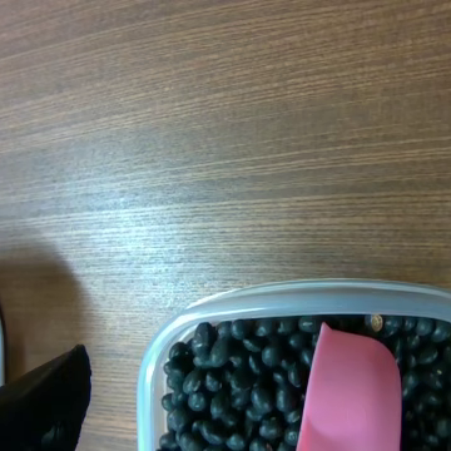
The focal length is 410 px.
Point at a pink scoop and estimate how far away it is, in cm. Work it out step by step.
Pixel: (351, 411)
Edges: (308, 386), (400, 401)
Size in pixels = sqrt((400 - 308)**2 + (401 - 386)**2) = 93 px
Real size ~ 3.5 cm
Distance = focal length * real size / size in pixels = 410 * 3.5 / 93 = 15.4 cm
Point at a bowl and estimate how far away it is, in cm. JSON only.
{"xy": [332, 296], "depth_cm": 15.6}
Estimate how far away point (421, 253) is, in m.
0.214
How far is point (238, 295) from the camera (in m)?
0.170
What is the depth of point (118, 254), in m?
0.277
